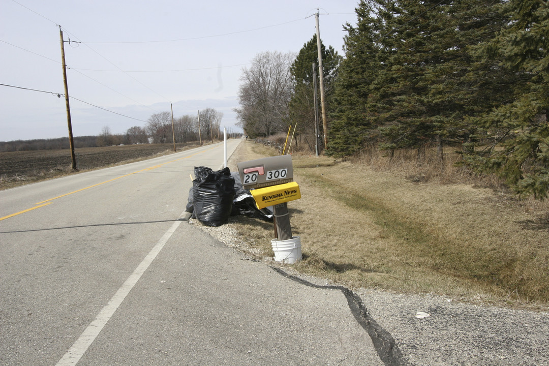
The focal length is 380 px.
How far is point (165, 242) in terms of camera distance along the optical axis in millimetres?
6121

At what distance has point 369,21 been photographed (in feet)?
67.1

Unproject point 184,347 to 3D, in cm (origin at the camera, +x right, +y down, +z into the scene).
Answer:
(-71, 130, 297)

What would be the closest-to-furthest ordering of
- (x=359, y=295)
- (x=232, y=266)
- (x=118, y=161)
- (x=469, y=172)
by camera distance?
(x=359, y=295)
(x=232, y=266)
(x=469, y=172)
(x=118, y=161)

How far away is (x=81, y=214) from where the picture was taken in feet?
27.4

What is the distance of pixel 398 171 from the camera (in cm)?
1587

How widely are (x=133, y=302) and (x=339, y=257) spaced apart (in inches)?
157

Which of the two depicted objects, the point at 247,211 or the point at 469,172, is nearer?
the point at 247,211

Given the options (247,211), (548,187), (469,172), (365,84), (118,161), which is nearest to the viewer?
(548,187)

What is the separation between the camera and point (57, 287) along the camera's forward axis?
4262mm

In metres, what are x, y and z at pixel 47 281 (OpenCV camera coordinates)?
(-2.70, 1.17, 4.46)

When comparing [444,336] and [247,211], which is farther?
[247,211]

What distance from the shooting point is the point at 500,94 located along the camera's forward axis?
38.2 feet

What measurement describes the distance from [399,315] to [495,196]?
8.57 meters

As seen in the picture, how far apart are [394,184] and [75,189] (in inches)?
442

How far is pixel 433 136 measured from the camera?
614 inches

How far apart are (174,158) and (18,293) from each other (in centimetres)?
2757

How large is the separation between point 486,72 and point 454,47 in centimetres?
364

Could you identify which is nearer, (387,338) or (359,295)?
(387,338)

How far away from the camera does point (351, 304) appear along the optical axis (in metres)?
3.61

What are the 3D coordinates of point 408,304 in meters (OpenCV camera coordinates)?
(1.26, 1.15, 3.54)

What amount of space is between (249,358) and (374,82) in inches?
688

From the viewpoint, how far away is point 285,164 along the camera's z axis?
16.4 feet
